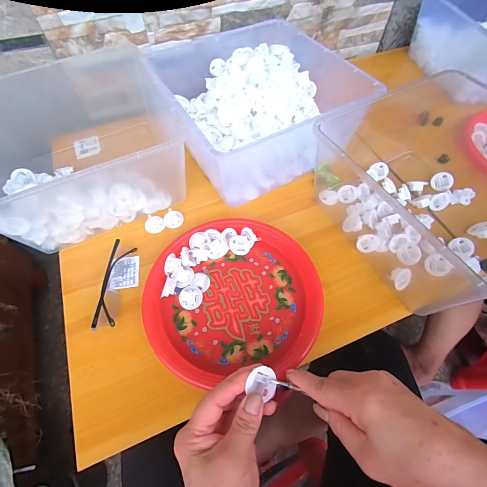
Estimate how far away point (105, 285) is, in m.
0.392
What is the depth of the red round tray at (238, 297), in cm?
39.9
